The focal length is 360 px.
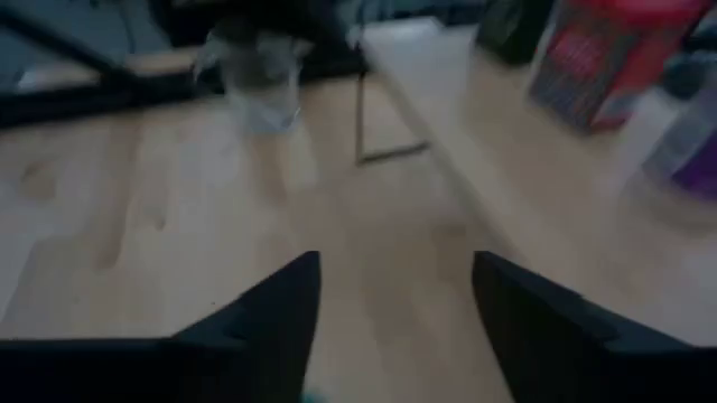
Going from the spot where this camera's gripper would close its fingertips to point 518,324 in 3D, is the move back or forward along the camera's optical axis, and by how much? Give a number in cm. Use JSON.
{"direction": "back", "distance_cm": 3.0}

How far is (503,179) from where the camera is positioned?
222 mm

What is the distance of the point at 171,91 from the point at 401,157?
0.366 metres

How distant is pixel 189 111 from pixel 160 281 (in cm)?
30.3

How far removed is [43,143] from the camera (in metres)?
0.497

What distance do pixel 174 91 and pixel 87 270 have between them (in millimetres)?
308

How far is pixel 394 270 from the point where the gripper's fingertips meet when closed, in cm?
25.4

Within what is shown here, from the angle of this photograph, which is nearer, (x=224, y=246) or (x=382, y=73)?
(x=382, y=73)

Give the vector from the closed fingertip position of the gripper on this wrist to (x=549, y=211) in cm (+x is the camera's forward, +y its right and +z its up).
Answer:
(9.5, 9.5, 1.5)

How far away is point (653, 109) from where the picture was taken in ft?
0.909

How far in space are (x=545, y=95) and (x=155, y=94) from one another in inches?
20.91

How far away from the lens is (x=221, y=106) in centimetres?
56.0

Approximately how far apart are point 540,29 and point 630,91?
0.318 feet

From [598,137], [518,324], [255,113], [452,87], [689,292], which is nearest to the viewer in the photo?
[518,324]

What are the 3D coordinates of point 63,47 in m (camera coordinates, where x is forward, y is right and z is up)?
(0.456, -0.377, 0.198)

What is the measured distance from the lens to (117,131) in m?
0.516

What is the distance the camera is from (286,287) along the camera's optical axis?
78 millimetres

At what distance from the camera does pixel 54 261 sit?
0.364m

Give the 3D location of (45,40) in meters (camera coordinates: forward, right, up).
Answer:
(0.443, -0.388, 0.200)

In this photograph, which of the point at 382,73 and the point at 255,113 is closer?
the point at 382,73

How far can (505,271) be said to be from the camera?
88 millimetres

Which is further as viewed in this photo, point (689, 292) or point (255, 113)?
point (255, 113)

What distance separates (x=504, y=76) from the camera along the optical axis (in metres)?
0.311

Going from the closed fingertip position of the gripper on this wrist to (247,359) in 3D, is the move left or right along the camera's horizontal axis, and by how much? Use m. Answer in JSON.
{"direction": "left", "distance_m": 0.028}

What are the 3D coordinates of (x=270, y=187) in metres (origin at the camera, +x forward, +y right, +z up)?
(0.437, -0.109, 0.020)

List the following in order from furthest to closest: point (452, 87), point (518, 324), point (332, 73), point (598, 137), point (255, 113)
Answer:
point (332, 73) > point (255, 113) > point (452, 87) > point (598, 137) > point (518, 324)

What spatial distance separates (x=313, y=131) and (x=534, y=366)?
47.2 cm
